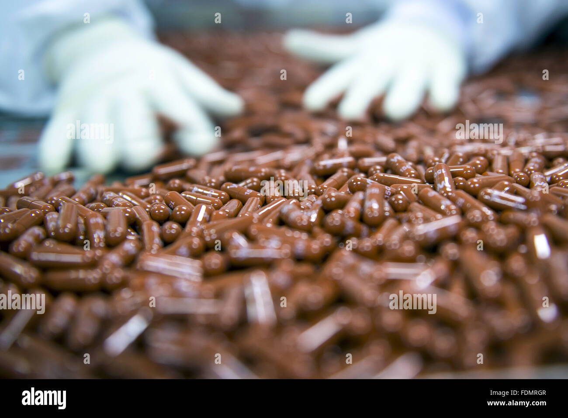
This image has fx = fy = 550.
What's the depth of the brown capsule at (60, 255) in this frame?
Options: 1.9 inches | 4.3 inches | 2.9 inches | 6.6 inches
6.6 inches
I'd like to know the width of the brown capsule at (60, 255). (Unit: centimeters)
0.8 centimeters
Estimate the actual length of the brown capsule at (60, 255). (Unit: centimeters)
2.0 centimeters
